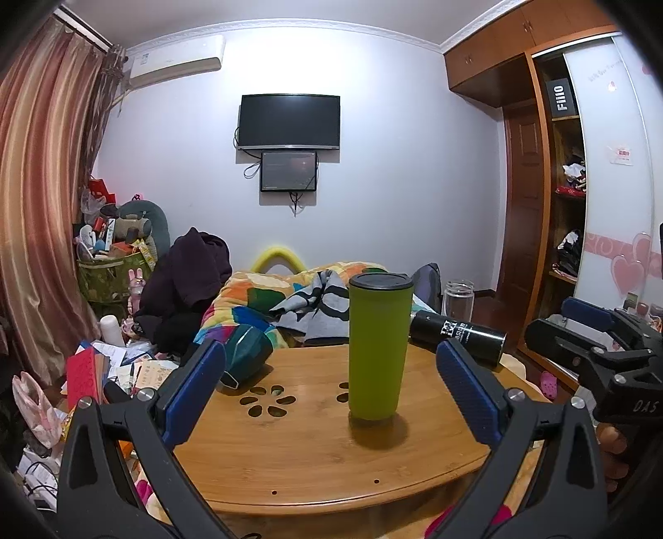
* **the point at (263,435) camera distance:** 0.25 metres.
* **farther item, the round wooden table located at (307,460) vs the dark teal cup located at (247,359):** The dark teal cup.
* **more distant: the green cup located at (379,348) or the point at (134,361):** The point at (134,361).
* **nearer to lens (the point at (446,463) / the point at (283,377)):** The point at (446,463).
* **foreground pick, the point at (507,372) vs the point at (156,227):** The point at (507,372).
